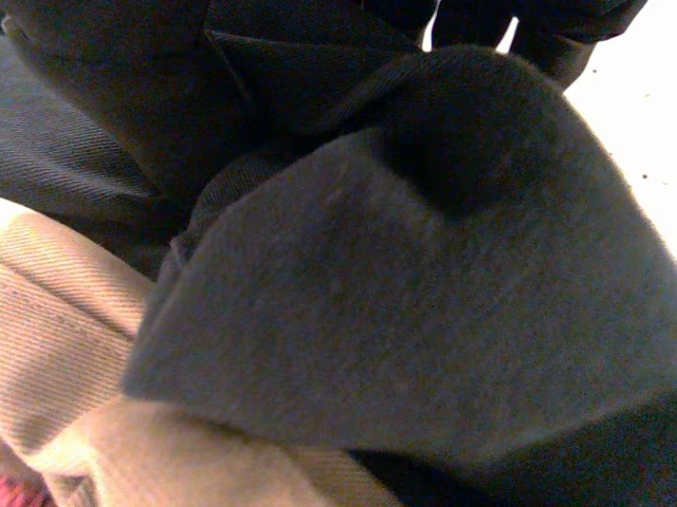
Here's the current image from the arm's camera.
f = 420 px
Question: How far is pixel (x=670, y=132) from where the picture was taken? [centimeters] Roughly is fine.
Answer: 45

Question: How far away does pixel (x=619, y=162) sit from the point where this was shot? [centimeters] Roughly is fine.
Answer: 46

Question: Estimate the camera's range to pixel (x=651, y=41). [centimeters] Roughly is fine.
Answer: 47

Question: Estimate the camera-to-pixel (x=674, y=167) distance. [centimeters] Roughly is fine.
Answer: 45

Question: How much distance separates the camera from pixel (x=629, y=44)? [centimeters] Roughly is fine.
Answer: 47

